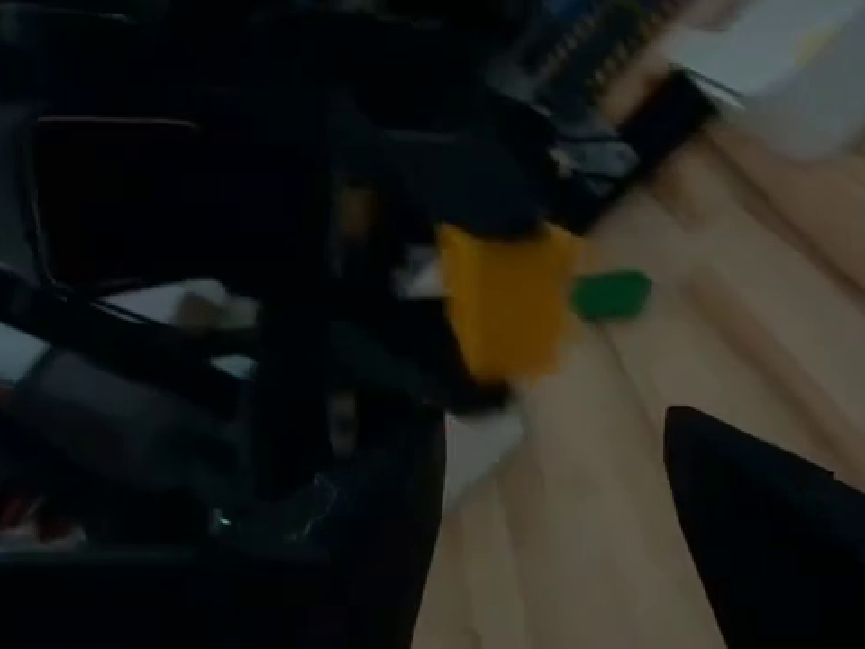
To line up with the gripper, should the green block near (x=610, y=296) travel right or left across the picture? -> Left
Quick check: is the yellow block near (x=505, y=276) to the left of the end effector? -> Yes
To reach the yellow block near (x=505, y=276), does the gripper need to move down or up in the image? -> Up
Imagine the robot picked up the green block near (x=610, y=296) and placed it at the yellow block near (x=505, y=276). Would it have moved the object closer to the camera or farther from the camera? -> Closer
